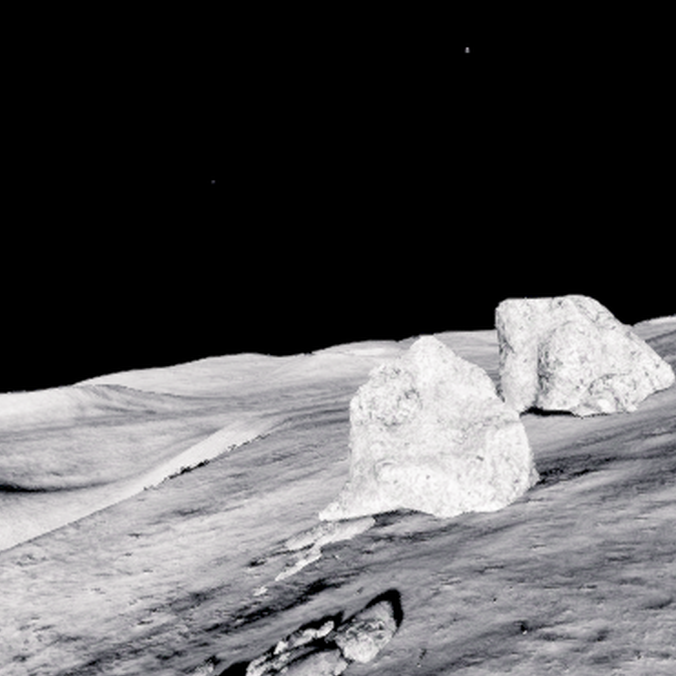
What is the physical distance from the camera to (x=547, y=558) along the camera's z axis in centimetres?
1400

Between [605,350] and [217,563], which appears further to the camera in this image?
[605,350]

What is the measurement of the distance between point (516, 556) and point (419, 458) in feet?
17.8

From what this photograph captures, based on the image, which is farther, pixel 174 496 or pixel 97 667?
pixel 174 496

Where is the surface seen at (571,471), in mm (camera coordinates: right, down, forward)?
(7360, 4323, 20376)

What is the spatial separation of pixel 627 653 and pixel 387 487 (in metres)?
10.4

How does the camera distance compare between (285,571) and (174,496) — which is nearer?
(285,571)

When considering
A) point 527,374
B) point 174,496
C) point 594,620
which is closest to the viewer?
point 594,620

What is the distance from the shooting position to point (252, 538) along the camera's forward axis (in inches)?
1066

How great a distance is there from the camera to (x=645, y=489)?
54.1 feet

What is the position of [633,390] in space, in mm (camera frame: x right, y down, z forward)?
(12388, 2267, 27180)

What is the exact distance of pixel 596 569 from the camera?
12730 millimetres

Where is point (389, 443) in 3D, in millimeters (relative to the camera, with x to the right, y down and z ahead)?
(1600, 3690, 20853)

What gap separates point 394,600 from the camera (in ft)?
46.4

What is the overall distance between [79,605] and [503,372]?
24540mm

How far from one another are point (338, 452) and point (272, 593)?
2155 centimetres

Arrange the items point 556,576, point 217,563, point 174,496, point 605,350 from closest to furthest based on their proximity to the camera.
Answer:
point 556,576
point 217,563
point 605,350
point 174,496

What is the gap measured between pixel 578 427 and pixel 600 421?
0.91m

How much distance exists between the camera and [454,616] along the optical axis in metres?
12.4

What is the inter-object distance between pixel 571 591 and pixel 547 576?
3.28 feet

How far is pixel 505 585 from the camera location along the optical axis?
1298cm

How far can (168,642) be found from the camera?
18.3m

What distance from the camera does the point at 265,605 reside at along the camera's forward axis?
1794 centimetres
